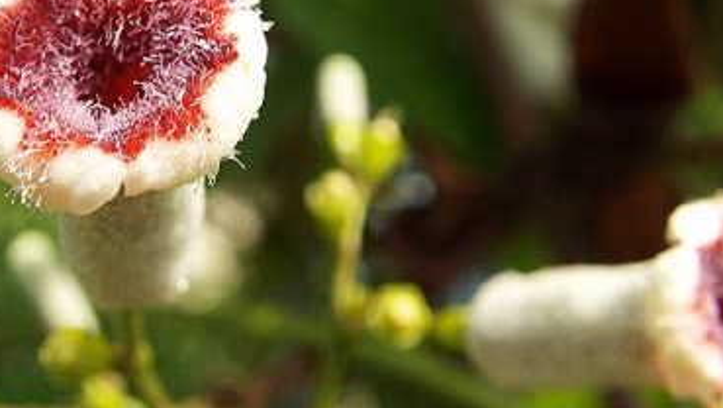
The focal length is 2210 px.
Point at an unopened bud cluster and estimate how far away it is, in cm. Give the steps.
Location: (353, 197)
Endpoints: (337, 55), (388, 342)
Apparent size = sqrt((388 - 337)^2 + (342 - 55)^2) = 291 px
Actual size ≈ 1.0 cm
Depth = focal length * actual size / apparent size = 2210 * 1.0 / 291 = 7.6 cm
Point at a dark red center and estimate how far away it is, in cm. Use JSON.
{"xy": [108, 53], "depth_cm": 5.9}
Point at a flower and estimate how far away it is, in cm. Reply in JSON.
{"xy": [667, 322], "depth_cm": 6.6}
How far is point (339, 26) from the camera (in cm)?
9.4
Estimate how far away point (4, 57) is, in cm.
5.7
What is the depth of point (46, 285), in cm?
7.9
